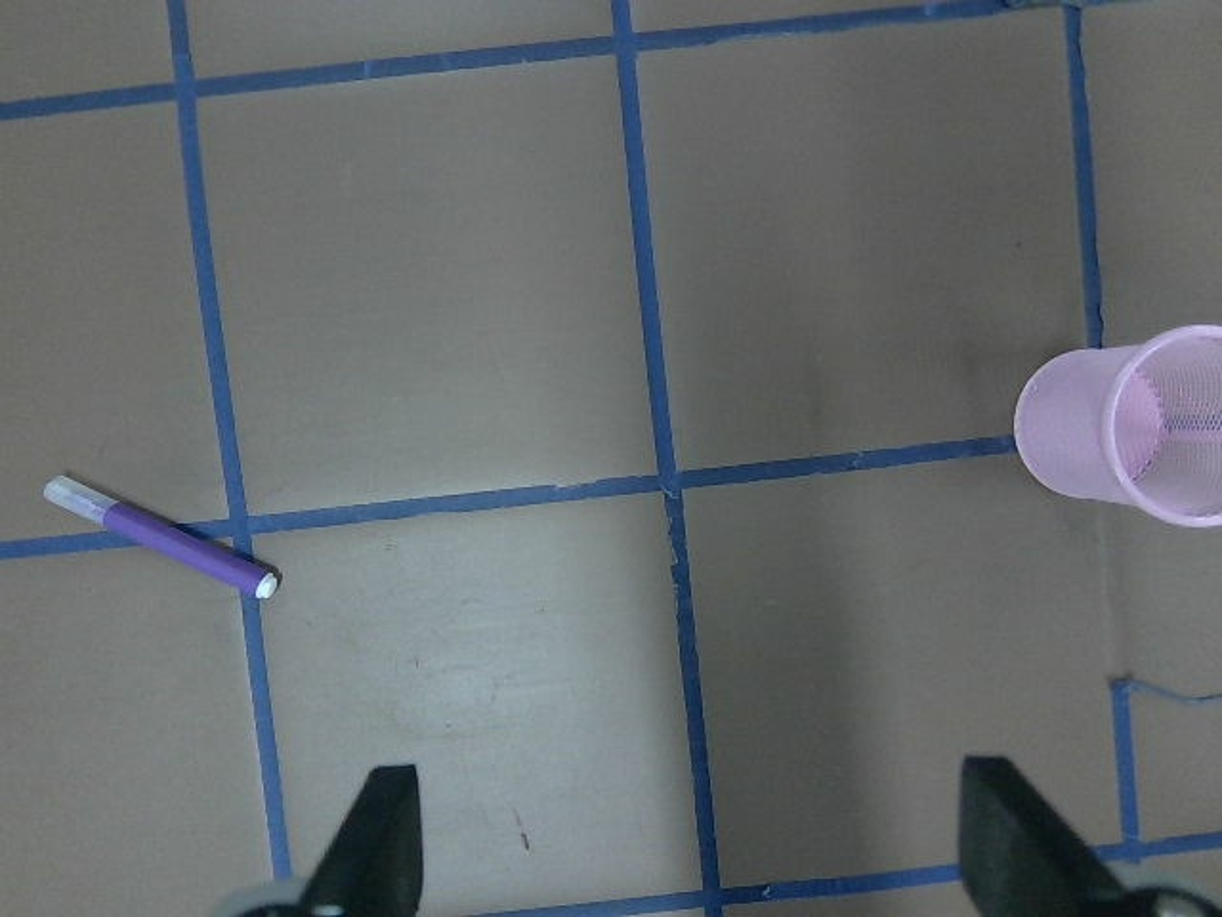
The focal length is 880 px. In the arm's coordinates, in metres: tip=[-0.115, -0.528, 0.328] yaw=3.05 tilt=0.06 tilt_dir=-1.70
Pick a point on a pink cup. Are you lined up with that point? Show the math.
Pink cup: at (1152, 425)
Where the gripper would land: (638, 539)
Error right in the image ≈ 0.283 m
Error up in the image ≈ 0.060 m
Image right, in the arm's axes = (cos(yaw), sin(yaw)) = (cos(3.05), sin(3.05)) = (-0.996, 0.091)
Image up, in the arm's axes = (-sin(yaw), cos(yaw)) = (-0.091, -0.996)
Move = error right × image right + error up × image up = 0.283 × (-0.996, 0.091) + 0.060 × (-0.091, -0.996) = (-0.287, -0.034) m
Target = tip + move = (-0.115, -0.528) + (-0.287, -0.034) = (-0.402, -0.562) m
Length of the move = √((-0.287)² + (-0.034)²) = 0.289 m
Lined up (within 0.02 m)? 0.289 ≥ 0.02, so no
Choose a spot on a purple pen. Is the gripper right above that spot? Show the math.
Purple pen: at (142, 526)
Where the gripper would land: (638, 539)
Error right in the image ≈ -0.269 m
Error up in the image ≈ 0.010 m
Image right, in the arm's axes = (cos(yaw), sin(yaw)) = (cos(3.05), sin(3.05)) = (-0.996, 0.091)
Image up, in the arm's axes = (-sin(yaw), cos(yaw)) = (-0.091, -0.996)
Move = error right × image right + error up × image up = -0.269 × (-0.996, 0.091) + 0.010 × (-0.091, -0.996) = (0.267, -0.034) m
Target = tip + move = (-0.115, -0.528) + (0.267, -0.034) = (0.152, -0.562) m
Length of the move = √(0.267² + (-0.034)²) = 0.269 m
Lined up (within 0.02 m)? 0.269 ≥ 0.02, so no
